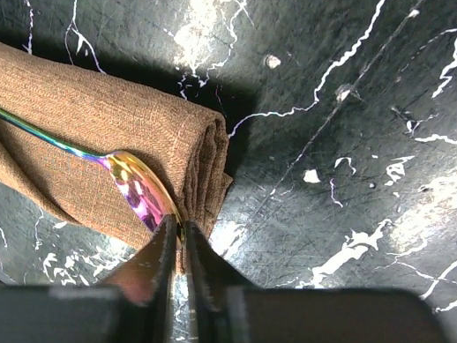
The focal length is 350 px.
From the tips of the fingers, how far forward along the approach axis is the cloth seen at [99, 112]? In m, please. 0.032
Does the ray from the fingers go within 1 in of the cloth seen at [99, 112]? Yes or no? No.
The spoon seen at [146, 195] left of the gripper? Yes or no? Yes.
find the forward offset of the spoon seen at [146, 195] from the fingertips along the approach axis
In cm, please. 0.5
